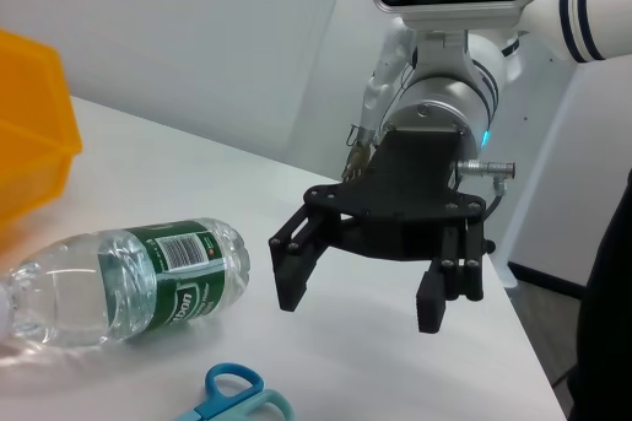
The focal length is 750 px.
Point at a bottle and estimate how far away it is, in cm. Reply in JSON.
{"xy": [107, 284], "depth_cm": 38.5}
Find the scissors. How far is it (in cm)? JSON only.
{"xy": [230, 403], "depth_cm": 38.1}
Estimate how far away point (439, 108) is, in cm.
45.8
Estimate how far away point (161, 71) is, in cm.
85.2
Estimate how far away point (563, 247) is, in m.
2.76
